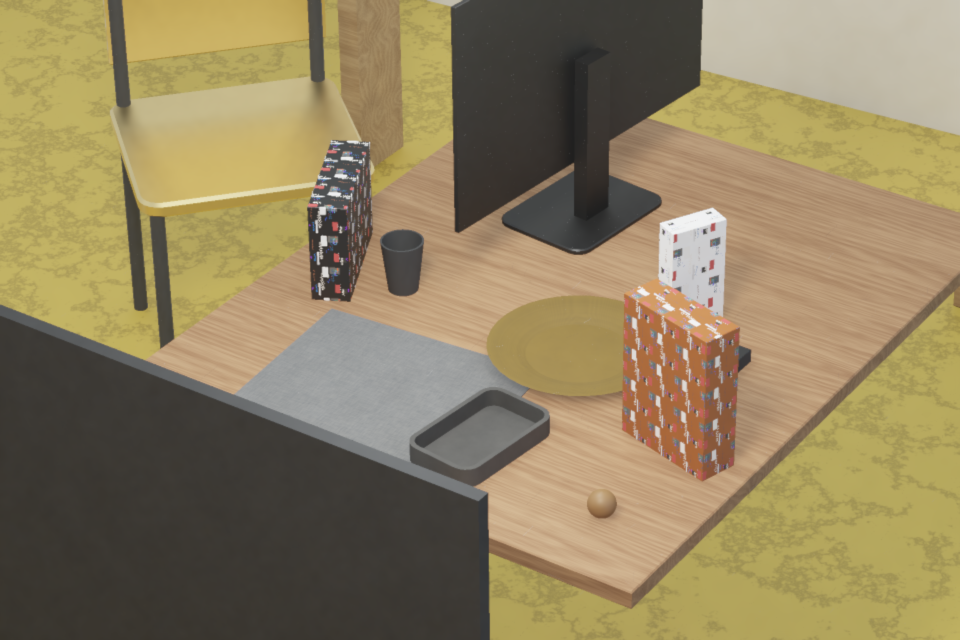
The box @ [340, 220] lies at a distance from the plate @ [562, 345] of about 37 cm.
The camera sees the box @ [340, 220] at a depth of 434 cm.
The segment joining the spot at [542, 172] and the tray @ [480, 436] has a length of 55 cm.
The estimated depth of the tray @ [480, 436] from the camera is 410 cm.
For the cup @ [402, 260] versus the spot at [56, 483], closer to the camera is the spot at [56, 483].
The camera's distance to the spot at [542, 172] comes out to 449 cm.
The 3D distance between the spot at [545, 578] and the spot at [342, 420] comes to 111 cm.
